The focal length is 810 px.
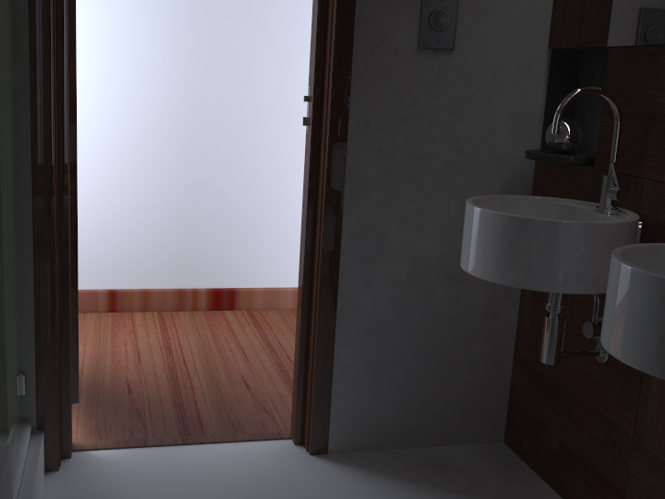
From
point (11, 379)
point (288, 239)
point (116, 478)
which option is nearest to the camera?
point (11, 379)

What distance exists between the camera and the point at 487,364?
8.60 feet

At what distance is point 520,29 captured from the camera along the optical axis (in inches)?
94.8

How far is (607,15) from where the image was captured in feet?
7.07

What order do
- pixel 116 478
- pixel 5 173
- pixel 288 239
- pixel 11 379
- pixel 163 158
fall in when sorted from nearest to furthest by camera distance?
1. pixel 5 173
2. pixel 11 379
3. pixel 116 478
4. pixel 163 158
5. pixel 288 239

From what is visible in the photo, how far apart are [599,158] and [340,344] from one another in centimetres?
92

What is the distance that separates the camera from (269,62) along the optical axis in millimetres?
3801

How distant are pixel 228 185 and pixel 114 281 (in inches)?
27.8

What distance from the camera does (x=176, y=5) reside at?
143 inches

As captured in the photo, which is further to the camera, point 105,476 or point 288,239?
point 288,239

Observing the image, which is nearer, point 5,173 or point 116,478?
point 5,173

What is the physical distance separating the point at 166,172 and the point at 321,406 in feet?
5.61

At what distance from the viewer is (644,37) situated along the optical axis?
78.7 inches

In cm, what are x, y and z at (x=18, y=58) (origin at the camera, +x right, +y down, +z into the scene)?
(-81, -49, 206)

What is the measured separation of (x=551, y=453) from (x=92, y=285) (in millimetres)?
2302

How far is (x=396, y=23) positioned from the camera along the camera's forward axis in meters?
2.30

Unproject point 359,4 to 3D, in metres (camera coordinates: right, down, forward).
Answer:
(0.07, -0.68, 2.26)

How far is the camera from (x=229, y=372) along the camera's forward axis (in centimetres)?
317

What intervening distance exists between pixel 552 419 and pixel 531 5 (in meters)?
1.22

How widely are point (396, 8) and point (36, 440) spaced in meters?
1.57

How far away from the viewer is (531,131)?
2.49 metres

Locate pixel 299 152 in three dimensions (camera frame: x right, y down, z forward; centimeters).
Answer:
(-16, -47, 393)

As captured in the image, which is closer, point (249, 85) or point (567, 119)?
point (567, 119)
